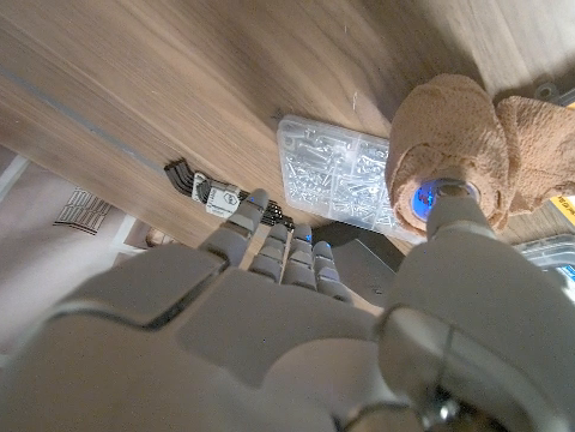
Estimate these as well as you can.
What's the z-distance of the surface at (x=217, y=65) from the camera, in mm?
Around 215 millimeters.
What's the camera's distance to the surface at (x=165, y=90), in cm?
Around 26.1 centimeters.
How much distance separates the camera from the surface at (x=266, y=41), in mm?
Around 184 millimeters.
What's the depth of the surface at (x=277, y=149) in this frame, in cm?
Around 26.3 centimeters.
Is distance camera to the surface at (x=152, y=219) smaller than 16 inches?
No.
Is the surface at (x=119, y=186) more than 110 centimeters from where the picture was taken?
No.
